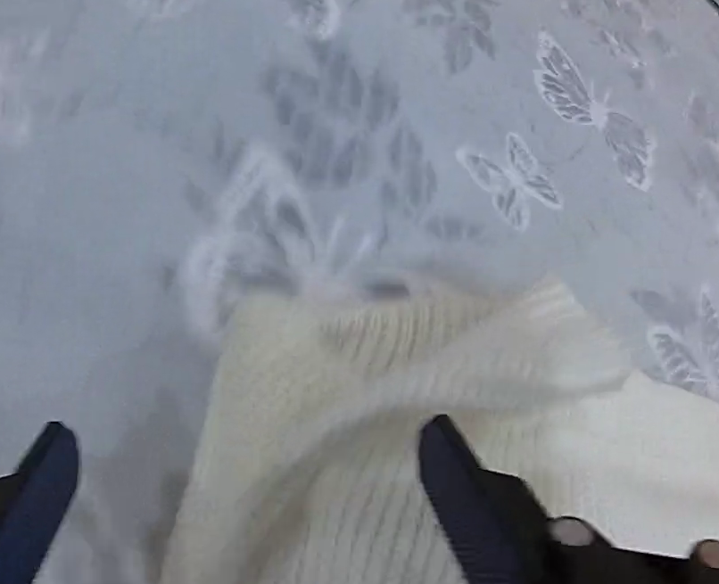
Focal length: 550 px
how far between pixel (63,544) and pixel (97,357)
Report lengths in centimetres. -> approx. 6.2 cm
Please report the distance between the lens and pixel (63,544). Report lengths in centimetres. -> approx. 13.5 cm
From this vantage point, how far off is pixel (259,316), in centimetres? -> approx. 19.1 cm
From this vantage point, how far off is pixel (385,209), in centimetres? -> approx. 24.2 cm
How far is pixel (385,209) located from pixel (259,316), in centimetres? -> approx. 8.2 cm
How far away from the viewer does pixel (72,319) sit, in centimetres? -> approx. 16.4 cm
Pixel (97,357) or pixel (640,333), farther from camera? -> pixel (640,333)
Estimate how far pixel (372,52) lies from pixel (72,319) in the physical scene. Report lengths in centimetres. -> approx. 21.9 cm
